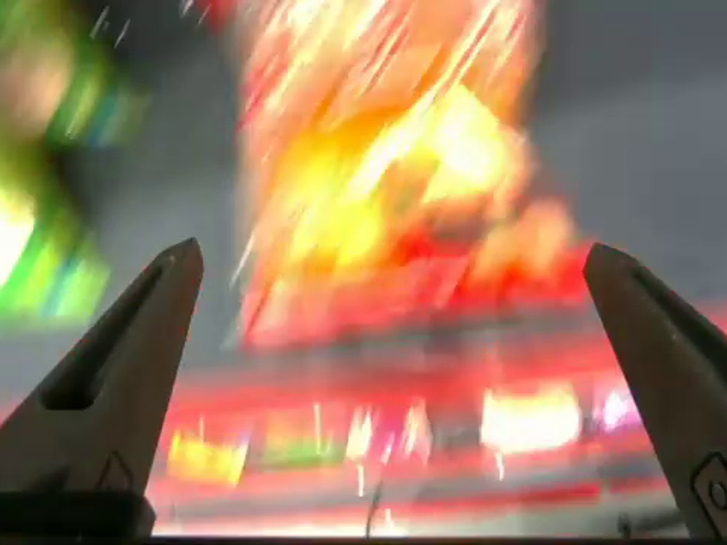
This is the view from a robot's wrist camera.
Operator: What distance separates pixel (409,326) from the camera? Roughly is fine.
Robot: about 0.25m
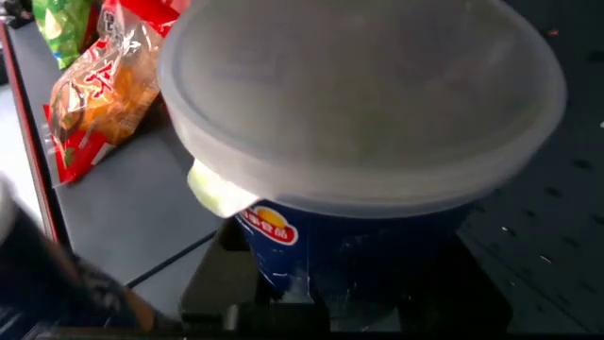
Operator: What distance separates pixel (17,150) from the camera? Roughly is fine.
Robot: about 0.42m
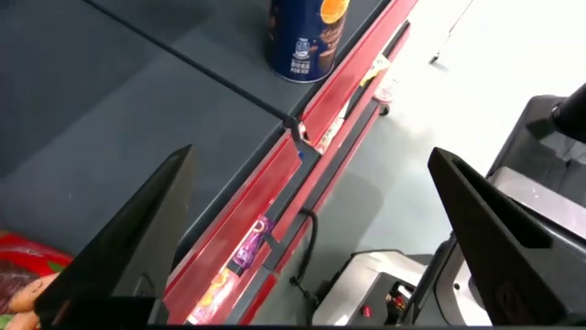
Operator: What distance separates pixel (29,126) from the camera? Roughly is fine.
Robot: about 0.24m
